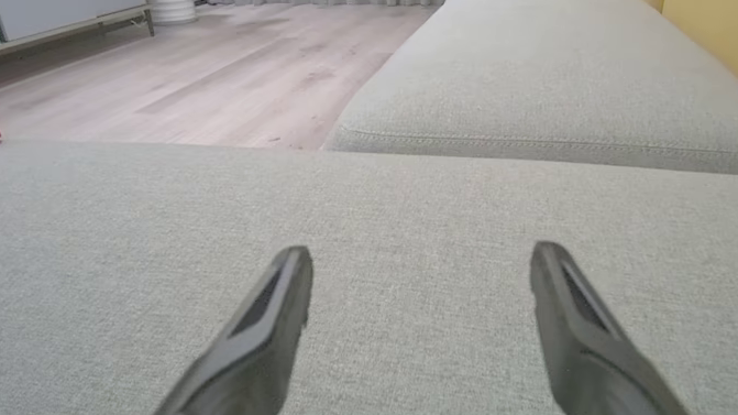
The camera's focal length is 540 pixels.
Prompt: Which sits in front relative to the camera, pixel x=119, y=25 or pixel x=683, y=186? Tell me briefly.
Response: That would be pixel x=683, y=186.

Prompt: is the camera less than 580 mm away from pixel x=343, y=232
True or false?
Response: True

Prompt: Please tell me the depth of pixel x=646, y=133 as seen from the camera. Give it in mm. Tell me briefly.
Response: Maybe 562 mm.

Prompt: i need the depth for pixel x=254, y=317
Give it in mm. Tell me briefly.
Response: 90 mm.

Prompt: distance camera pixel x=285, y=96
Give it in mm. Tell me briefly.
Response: 1927 mm.

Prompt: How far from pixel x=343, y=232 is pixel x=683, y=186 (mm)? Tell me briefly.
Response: Around 254 mm, point to point.

